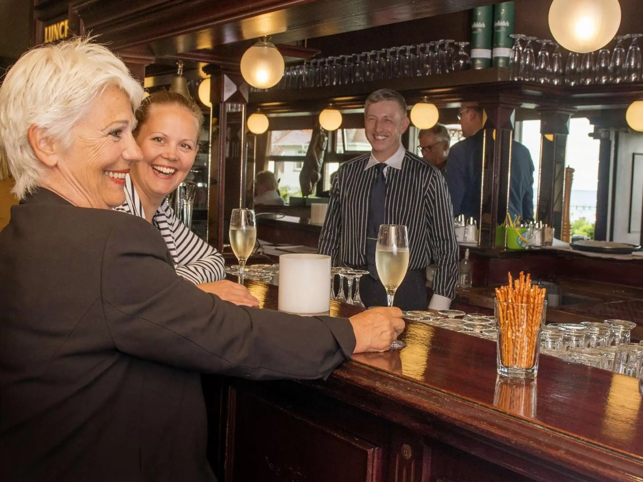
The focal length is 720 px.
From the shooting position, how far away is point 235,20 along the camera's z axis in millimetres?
2922

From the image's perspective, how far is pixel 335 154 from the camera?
11.9 metres

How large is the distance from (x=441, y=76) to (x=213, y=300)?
17.7ft

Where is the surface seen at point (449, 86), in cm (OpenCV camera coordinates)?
(112, -136, 629)

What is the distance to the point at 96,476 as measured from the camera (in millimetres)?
1406

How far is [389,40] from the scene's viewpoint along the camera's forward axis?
796 cm

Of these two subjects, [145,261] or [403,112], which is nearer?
[145,261]

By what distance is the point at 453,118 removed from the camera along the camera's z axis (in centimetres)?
966

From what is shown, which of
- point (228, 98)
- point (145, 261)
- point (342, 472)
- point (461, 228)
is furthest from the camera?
point (461, 228)

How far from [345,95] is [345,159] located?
4213 millimetres

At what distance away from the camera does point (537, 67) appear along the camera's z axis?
600 cm

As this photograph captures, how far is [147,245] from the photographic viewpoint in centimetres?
134

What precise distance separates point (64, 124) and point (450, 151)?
534 centimetres

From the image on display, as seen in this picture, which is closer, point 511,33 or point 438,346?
point 438,346

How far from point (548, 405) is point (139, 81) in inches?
121

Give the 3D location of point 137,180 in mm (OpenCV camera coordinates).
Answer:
(-646, -213, 2515)

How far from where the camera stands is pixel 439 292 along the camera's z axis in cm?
383

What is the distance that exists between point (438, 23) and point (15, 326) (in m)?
6.85

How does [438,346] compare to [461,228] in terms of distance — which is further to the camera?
[461,228]

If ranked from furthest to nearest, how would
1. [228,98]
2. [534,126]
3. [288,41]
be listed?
[534,126], [228,98], [288,41]

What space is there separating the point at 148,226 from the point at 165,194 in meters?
1.22

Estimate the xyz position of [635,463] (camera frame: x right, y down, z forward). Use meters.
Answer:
(0.45, 0.32, 1.03)

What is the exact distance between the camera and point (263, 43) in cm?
422
